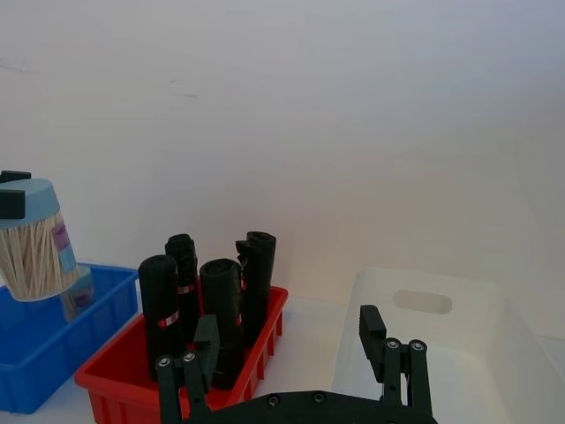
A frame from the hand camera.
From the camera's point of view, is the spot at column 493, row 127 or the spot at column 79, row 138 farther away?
The spot at column 79, row 138
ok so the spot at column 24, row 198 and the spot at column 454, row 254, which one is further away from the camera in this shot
The spot at column 454, row 254
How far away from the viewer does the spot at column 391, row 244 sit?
54.5 cm
